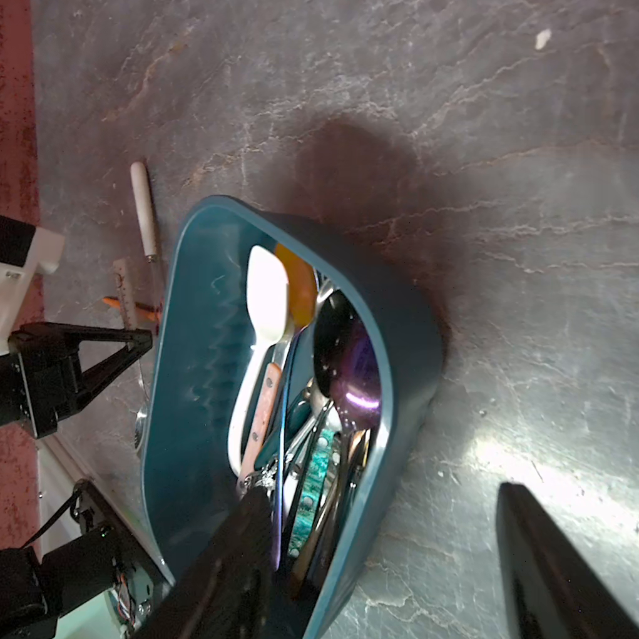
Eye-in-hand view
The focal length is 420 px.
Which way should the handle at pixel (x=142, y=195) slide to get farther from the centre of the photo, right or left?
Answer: Left
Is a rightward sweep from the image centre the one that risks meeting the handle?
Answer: No
